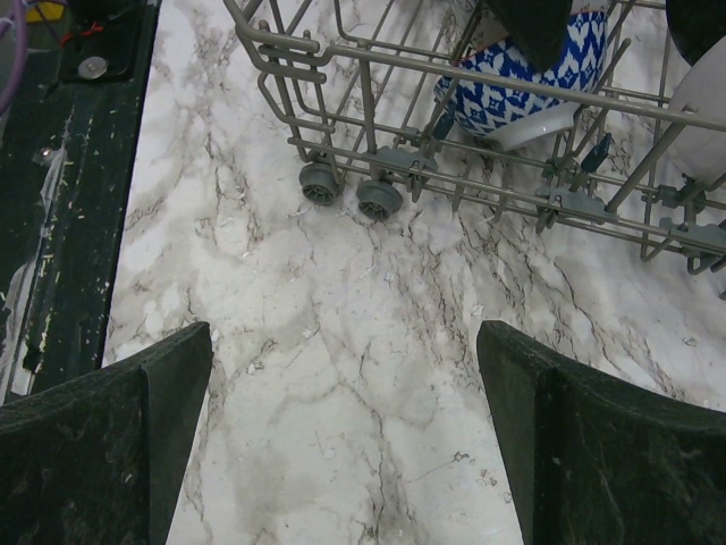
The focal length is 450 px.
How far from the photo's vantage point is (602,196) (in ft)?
1.153

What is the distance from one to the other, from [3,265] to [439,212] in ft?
1.157

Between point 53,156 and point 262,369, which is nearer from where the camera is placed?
point 262,369

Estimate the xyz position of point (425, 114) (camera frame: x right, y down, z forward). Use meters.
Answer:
(0.053, -0.140, 0.390)

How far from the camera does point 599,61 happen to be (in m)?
0.272

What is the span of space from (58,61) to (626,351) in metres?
0.574

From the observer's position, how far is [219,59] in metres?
0.437

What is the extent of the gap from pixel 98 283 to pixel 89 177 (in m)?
0.106

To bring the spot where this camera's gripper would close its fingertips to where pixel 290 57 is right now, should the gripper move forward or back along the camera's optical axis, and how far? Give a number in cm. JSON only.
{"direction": "forward", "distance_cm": 7.7}

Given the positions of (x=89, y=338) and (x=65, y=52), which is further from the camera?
(x=65, y=52)

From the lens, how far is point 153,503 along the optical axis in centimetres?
10.5

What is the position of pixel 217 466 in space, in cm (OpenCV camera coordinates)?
(-9.6, 12.5, 28.9)

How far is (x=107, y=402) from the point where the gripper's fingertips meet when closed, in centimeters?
7.7

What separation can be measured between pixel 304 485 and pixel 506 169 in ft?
0.922

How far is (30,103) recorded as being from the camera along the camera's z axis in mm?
424

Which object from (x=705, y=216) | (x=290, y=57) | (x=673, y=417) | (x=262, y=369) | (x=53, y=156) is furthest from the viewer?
(x=53, y=156)

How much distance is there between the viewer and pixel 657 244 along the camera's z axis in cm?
29.3

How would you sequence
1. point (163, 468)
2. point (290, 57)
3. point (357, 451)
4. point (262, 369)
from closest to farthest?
1. point (163, 468)
2. point (290, 57)
3. point (357, 451)
4. point (262, 369)

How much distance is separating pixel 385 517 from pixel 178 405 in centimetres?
20.0

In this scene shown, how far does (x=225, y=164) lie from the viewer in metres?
0.385

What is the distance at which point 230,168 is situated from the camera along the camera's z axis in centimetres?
38.3

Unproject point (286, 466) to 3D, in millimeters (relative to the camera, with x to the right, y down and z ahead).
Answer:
(-51, 124, 287)

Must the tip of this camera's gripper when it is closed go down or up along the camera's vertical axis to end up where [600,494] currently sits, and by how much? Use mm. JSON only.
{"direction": "down", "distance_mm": 19}

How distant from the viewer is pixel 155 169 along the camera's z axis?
38.8 cm

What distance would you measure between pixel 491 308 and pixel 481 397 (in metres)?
0.064

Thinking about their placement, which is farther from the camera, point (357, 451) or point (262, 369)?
point (262, 369)

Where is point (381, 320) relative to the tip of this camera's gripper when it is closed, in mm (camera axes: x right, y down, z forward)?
(19, 15, 173)
